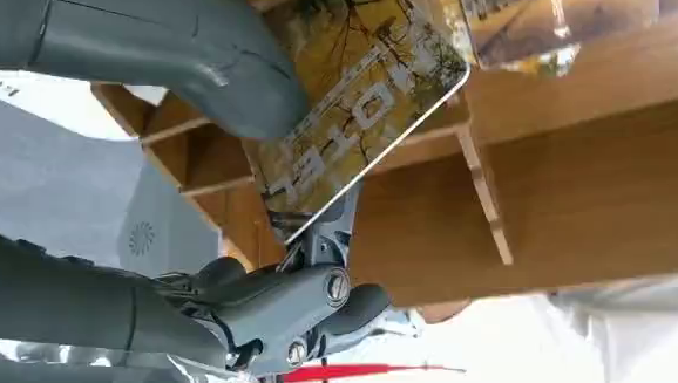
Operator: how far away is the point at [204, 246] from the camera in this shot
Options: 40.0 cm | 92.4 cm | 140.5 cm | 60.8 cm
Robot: 140.5 cm
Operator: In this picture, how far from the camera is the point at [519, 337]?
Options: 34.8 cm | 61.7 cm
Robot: 61.7 cm
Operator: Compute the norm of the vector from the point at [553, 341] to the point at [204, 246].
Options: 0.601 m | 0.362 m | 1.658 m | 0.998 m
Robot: 0.998 m
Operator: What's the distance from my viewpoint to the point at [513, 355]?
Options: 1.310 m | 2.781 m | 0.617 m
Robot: 0.617 m
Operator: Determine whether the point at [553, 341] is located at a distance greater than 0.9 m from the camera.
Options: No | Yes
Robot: No
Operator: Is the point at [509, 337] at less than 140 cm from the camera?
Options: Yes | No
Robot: Yes
